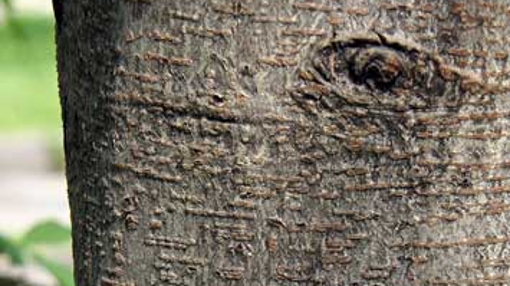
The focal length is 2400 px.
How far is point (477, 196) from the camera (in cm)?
90.6
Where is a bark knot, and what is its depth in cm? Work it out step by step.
Pixel: (379, 75)
Edge pixels: (302, 71), (467, 82)
Size in pixels = √((467 - 302)² + (82 - 71)²) = 165 px
Actual size ≈ 6.2 cm
Distance = focal length · actual size / size in pixels = 2400 · 6.2 / 165 = 90.2 cm
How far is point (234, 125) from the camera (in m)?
0.92
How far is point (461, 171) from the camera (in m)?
0.91
